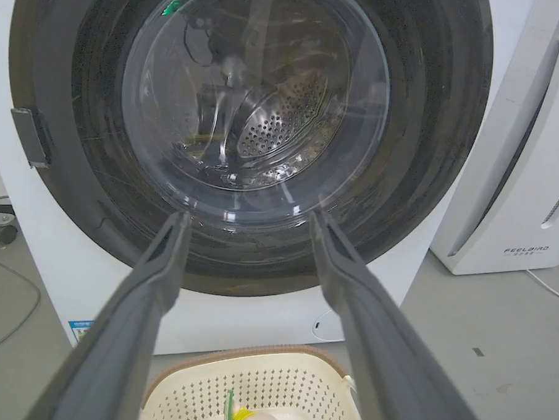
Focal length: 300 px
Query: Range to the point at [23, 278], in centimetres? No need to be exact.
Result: ~71 centimetres
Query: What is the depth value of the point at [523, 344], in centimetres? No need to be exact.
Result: ~71 centimetres
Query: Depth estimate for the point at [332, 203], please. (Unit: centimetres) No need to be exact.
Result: ~42 centimetres
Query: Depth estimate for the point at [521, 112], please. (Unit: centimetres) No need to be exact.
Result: ~64 centimetres
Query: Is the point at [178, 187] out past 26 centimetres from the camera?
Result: yep
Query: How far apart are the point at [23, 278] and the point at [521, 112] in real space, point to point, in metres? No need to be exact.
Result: ~1.22 metres
